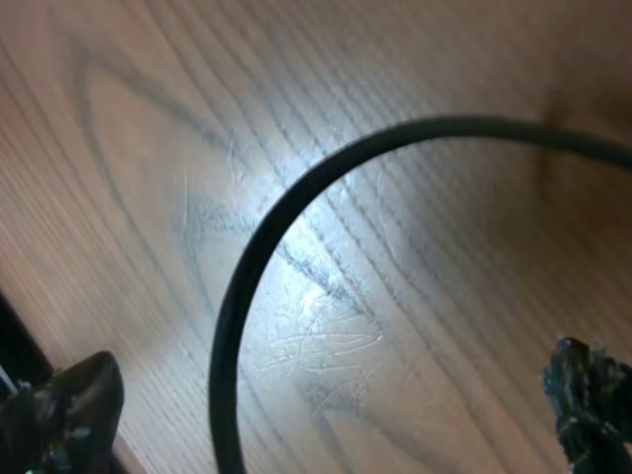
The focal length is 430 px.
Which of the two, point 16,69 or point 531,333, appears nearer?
point 531,333

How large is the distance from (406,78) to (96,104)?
5.82 inches

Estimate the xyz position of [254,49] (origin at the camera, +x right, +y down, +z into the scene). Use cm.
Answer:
(-2.3, -7.2, 16.3)

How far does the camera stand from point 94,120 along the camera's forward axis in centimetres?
20.6

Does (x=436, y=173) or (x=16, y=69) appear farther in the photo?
(x=16, y=69)

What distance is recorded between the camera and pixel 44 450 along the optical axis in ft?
0.24

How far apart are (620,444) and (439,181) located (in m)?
0.09

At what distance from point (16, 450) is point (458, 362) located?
0.14 metres

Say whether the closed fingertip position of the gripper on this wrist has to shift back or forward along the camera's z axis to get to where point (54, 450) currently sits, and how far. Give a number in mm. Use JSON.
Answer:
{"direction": "back", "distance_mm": 19}

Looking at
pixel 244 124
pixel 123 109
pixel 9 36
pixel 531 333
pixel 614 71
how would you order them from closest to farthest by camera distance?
pixel 614 71
pixel 531 333
pixel 244 124
pixel 123 109
pixel 9 36

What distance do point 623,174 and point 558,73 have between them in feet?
0.12

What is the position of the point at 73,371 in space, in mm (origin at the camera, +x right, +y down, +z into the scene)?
(-47, 26, 83)

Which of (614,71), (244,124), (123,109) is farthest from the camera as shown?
(123,109)

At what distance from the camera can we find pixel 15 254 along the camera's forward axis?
0.26m

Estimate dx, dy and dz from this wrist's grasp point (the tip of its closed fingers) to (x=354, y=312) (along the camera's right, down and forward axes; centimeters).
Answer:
(1.4, -0.4, 7.5)

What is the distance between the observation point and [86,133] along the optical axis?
21.1 cm

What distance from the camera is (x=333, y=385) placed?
0.597 feet

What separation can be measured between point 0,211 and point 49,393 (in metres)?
0.23

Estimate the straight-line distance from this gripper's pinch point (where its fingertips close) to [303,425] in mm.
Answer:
112

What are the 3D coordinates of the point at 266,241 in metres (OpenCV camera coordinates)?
(-0.021, 0.002, 0.180)

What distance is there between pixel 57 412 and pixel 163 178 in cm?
13.5

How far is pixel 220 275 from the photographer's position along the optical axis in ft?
0.64

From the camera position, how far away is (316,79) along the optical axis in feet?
0.51

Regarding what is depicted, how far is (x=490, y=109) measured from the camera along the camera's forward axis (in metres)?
0.13

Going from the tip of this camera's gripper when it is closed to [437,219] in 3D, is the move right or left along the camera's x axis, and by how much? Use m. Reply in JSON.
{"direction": "right", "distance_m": 0.041}

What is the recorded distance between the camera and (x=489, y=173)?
0.453 ft

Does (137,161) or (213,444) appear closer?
(137,161)
